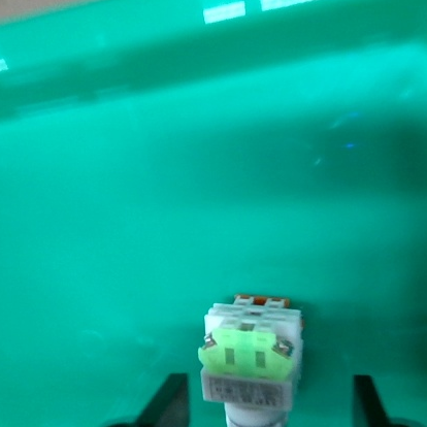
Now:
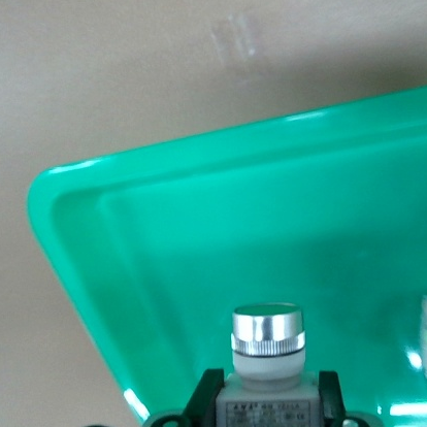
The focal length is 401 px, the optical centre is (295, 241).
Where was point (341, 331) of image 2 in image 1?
[140, 364]
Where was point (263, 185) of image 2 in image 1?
[14, 161]
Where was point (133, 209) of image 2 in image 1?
out of view
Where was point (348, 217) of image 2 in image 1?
[121, 206]
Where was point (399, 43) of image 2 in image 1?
out of view
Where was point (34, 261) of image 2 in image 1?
out of view
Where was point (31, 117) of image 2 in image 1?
out of view
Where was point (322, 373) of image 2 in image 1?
on the gripper
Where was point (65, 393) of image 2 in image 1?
out of view
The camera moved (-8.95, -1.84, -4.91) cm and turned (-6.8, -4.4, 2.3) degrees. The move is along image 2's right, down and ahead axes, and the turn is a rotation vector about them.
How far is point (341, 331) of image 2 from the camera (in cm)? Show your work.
Same point in image 1: (140, 364)
Lens distortion: small
Without the rotation = (140, 364) rotated by (6.8, 4.4, -2.3) degrees = (182, 316)
Shift in x = 182 - 341 = -159 px
Pixels from centre = 182 - 295 = -113 px
Depth = (focal length * move right - pixels from centre * move ahead) / shift = (401 * (-8.95) - (-113) * (-4.91)) / (-159) = (-3588.95 - 554.83) / (-159) = -4143.78 / (-159) = 26.1 cm
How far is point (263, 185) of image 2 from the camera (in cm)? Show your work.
Same point in image 1: (14, 161)
Lens distortion: small
Without the rotation = (14, 161) rotated by (6.8, 4.4, -2.3) degrees = (47, 126)
Shift in x = 47 - 263 = -216 px
Pixels from centre = 47 - 295 = -248 px
Depth = (focal length * move right - pixels from centre * move ahead) / shift = (401 * (-8.95) - (-248) * (-4.91)) / (-216) = (-3588.95 - 1217.68) / (-216) = -4806.63 / (-216) = 22.3 cm
